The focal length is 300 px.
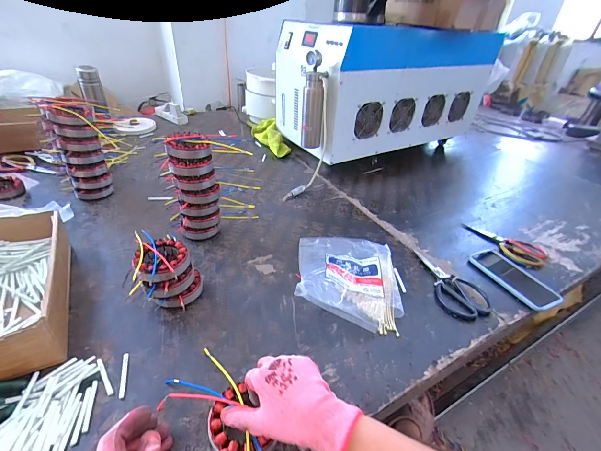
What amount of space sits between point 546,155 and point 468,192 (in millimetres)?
858

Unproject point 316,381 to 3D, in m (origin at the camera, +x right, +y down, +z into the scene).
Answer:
(0.018, 0.170, 0.331)

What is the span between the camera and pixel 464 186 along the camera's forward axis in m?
1.009

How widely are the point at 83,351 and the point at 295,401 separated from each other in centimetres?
35.2

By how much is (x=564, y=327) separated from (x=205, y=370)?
1331mm

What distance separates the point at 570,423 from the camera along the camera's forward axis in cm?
90.6

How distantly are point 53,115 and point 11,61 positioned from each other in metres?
1.217

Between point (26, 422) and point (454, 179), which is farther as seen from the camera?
point (454, 179)

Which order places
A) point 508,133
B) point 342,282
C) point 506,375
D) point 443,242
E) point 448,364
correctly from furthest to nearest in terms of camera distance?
point 508,133 > point 506,375 > point 443,242 > point 342,282 > point 448,364

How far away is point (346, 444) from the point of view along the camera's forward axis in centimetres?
27.1

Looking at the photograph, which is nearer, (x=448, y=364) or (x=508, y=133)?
(x=448, y=364)

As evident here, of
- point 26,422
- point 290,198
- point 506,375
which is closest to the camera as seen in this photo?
point 26,422

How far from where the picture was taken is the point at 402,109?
101.9 cm

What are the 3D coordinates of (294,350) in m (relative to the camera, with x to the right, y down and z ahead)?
(-0.009, 0.197, 0.478)

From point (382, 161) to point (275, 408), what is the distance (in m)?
0.968

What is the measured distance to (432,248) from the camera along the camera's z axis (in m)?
0.712

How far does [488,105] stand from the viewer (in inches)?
72.13

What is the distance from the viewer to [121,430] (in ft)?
1.045

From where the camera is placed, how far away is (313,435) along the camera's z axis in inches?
11.13

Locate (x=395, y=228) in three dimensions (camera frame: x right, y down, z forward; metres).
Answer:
(0.244, 0.007, 0.773)

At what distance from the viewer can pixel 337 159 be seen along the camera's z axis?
966 mm

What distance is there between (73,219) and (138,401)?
20.01 inches

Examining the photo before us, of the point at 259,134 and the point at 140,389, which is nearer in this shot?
the point at 140,389
